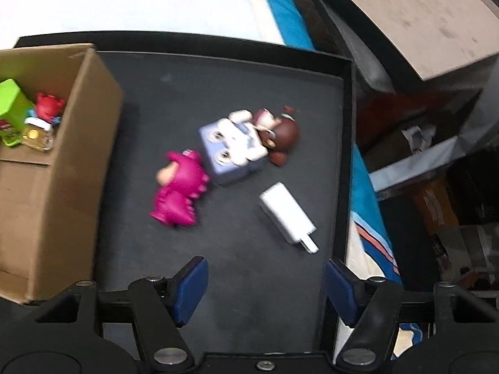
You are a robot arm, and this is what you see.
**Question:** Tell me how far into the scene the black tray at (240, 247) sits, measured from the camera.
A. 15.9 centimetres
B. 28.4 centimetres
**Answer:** B. 28.4 centimetres

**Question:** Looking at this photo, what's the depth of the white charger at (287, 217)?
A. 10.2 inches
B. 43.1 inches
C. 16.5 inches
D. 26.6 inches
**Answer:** A. 10.2 inches

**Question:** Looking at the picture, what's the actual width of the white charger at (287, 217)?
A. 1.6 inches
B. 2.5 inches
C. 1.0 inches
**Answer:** C. 1.0 inches

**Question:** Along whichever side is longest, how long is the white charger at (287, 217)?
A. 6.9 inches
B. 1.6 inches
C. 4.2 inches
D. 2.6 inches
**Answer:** D. 2.6 inches

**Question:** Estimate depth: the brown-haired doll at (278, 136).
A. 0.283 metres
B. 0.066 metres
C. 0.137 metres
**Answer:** A. 0.283 metres

